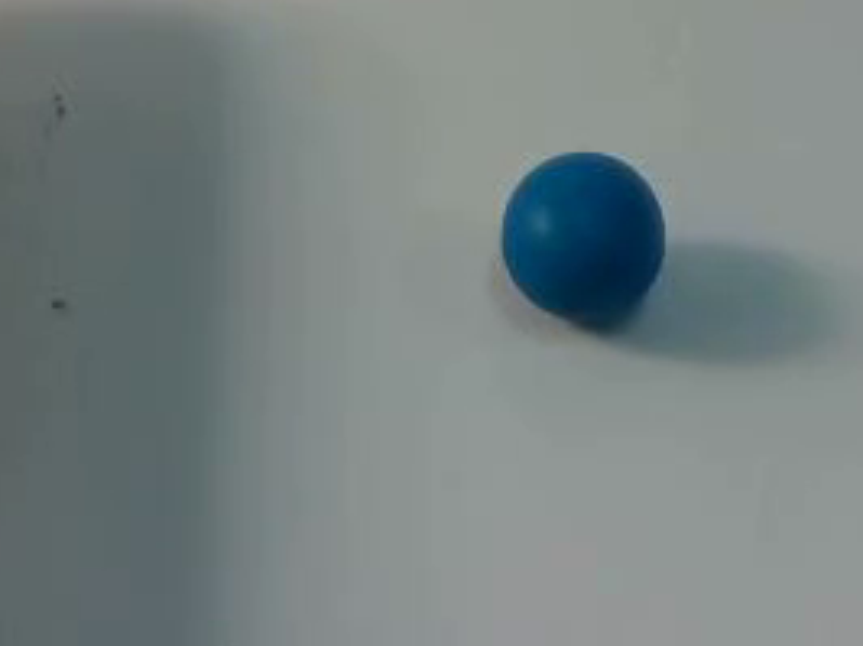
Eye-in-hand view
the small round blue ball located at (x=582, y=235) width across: 4 cm.
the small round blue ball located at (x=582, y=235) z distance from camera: 49 cm.
